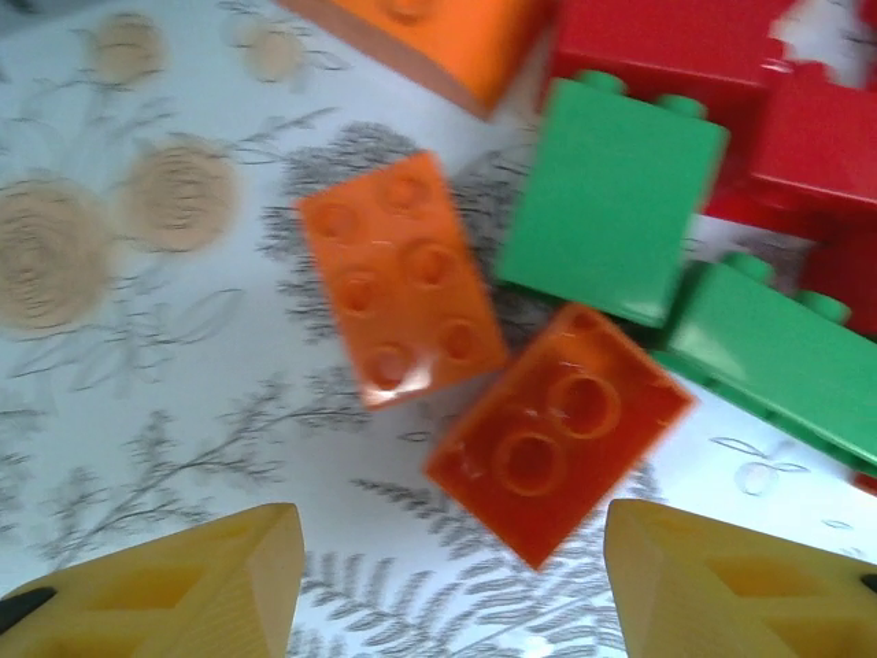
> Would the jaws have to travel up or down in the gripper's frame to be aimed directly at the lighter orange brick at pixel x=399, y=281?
up
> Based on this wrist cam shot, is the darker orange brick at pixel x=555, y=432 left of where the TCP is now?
no
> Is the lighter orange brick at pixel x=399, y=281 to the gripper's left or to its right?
left
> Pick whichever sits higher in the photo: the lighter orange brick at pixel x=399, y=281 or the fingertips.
the lighter orange brick at pixel x=399, y=281
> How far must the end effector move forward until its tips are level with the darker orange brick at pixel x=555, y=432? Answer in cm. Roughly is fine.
roughly 2 cm
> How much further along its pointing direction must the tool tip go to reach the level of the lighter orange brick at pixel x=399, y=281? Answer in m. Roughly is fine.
roughly 0.04 m
